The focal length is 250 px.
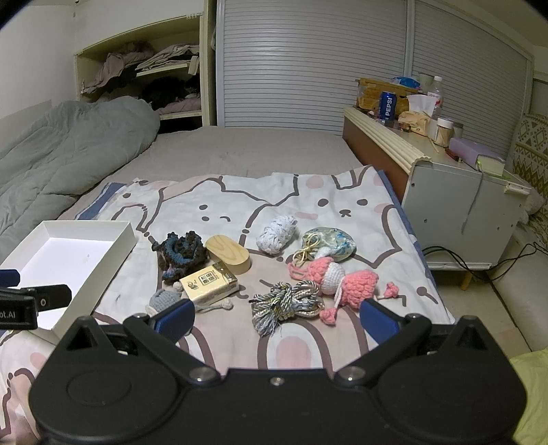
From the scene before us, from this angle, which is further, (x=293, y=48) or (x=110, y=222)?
(x=293, y=48)

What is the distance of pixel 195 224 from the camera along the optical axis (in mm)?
488

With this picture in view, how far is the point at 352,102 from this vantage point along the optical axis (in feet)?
3.389

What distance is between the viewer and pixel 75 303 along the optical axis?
26.2 cm

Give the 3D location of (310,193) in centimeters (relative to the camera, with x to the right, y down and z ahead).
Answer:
(6.9, -10.1, 56.7)

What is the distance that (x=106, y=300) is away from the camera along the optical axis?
1.071 feet

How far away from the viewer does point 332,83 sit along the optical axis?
0.993 metres

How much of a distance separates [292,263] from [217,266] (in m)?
0.118

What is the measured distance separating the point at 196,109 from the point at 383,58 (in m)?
0.939

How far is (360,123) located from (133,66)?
1186 millimetres

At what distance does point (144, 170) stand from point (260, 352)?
73.6 cm

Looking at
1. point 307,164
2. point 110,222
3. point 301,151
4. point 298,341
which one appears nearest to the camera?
point 298,341

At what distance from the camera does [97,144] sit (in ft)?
2.440

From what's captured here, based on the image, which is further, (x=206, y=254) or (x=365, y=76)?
(x=365, y=76)

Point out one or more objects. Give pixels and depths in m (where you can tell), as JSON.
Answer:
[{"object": "empty white box", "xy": [128, 239], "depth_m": 0.412}, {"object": "wooden oval box", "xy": [227, 253], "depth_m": 0.395}, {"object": "yellow pack", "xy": [209, 284], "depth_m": 0.333}, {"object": "white cabinet", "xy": [459, 212], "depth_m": 0.462}, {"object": "patterned pouch", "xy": [330, 245], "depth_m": 0.395}, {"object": "grey crochet toy", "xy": [164, 300]}]

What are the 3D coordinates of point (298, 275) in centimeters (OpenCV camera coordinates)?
(2.7, 5.7, 38.3)

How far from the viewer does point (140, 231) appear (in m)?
0.465

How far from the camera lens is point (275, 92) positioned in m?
1.038
